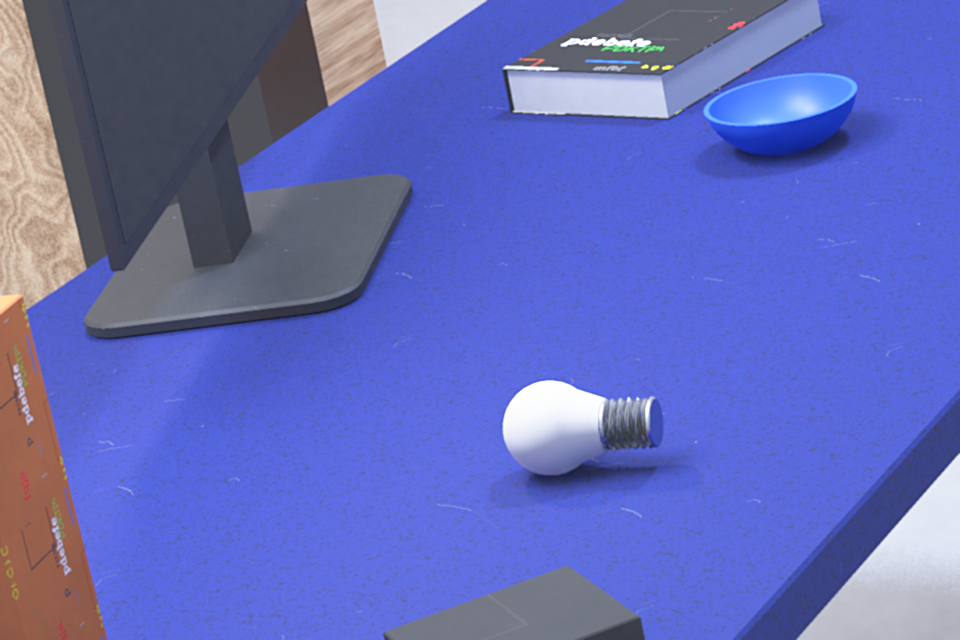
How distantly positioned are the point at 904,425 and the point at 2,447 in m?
0.468

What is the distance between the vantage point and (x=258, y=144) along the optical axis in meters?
4.108

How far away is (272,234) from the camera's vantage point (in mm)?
2196

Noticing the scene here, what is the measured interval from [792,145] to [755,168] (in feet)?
0.087

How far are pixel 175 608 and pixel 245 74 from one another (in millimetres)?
563

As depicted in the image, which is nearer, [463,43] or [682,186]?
[682,186]

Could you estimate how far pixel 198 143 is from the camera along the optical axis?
2.081 metres

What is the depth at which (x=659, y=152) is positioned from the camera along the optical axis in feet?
7.337

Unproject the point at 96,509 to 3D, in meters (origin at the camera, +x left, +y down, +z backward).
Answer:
(0.198, 0.098, -1.855)

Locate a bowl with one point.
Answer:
(782, 112)

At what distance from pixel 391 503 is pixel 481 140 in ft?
1.911

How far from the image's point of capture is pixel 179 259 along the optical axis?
2.184 m

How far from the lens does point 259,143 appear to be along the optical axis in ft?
13.474

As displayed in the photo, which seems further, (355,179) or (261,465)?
(355,179)

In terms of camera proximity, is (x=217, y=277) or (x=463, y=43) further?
(x=463, y=43)

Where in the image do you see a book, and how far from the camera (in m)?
(655, 56), 2.323 m

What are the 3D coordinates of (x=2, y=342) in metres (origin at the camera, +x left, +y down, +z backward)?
(0.205, 0.010, -1.541)

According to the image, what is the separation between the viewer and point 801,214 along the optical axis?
207.7 centimetres

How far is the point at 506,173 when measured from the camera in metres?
2.255
